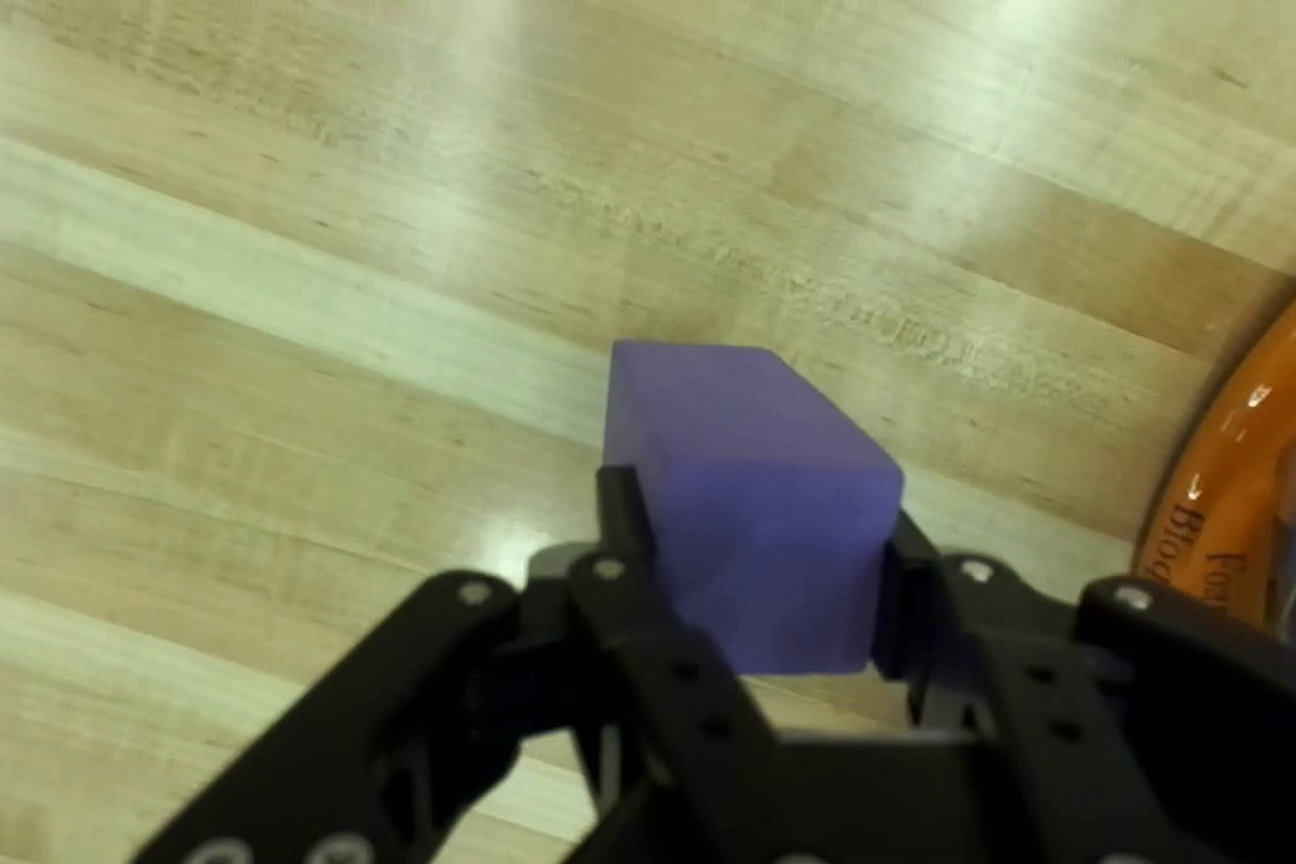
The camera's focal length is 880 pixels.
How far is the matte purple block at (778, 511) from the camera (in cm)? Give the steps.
Physical size: about 3.9 cm
Opposite edges: (647, 505), (897, 518)
Size in the image = sqrt((897 - 647)^2 + (518 - 505)^2) = 250 px
Distance = focal length * physical size / size in the image = 880 * 3.9 / 250 = 13.7 cm
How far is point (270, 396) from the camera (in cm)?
24.2
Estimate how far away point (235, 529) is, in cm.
25.6
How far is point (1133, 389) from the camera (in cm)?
23.2
